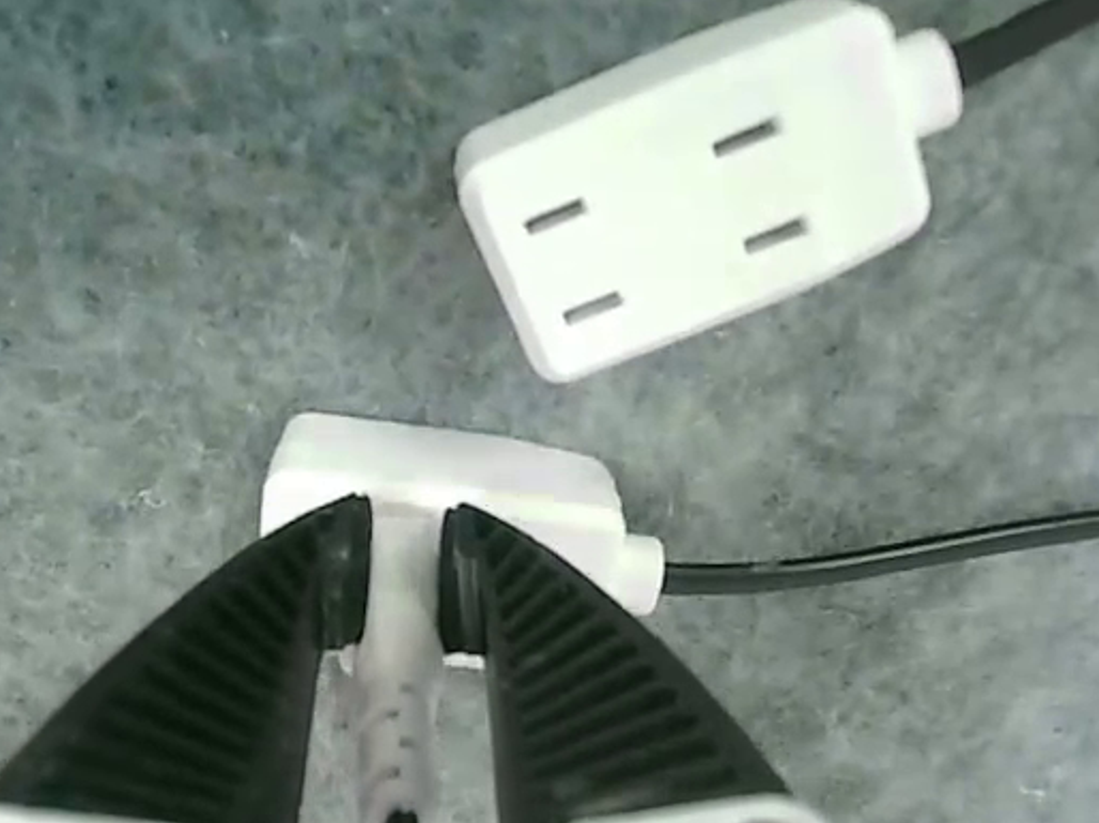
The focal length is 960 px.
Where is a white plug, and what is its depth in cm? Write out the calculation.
Location: (738, 165)
Opposite edges: (672, 46), (778, 300)
Size in the image = √((778 − 672)² + (300 − 46)²) = 275 px
True size ≈ 3.1 cm
Depth = focal length × true size / size in the image = 960 × 3.1 / 275 = 10.8 cm
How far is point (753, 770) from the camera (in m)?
0.085
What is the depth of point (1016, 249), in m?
0.127
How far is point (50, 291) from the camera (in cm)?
12.9
